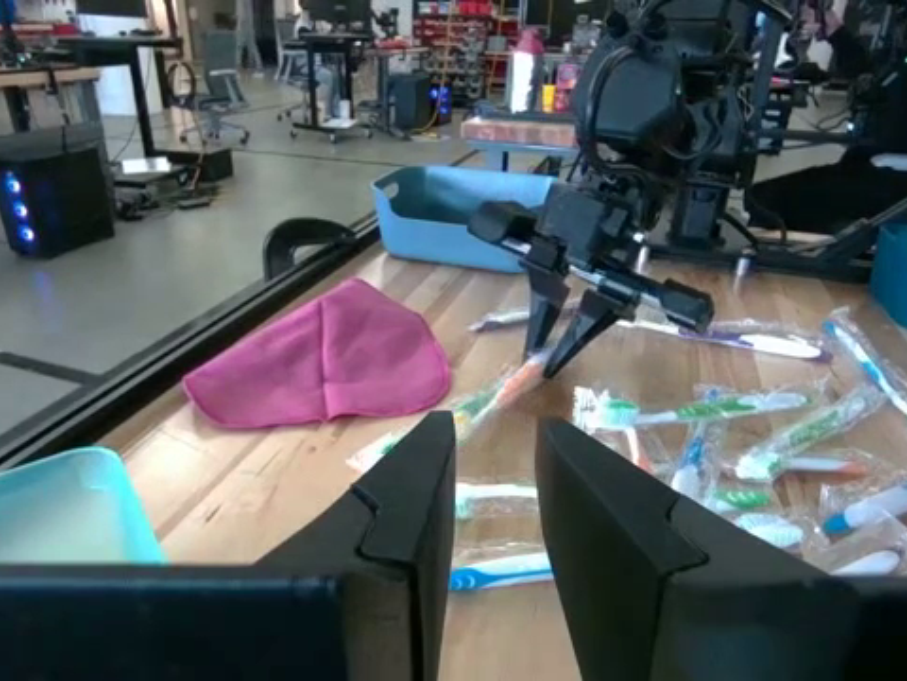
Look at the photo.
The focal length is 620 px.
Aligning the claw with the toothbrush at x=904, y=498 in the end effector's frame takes 0.249 metres right and 0.140 metres down.
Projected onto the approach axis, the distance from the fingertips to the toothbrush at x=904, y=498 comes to 0.195 metres.
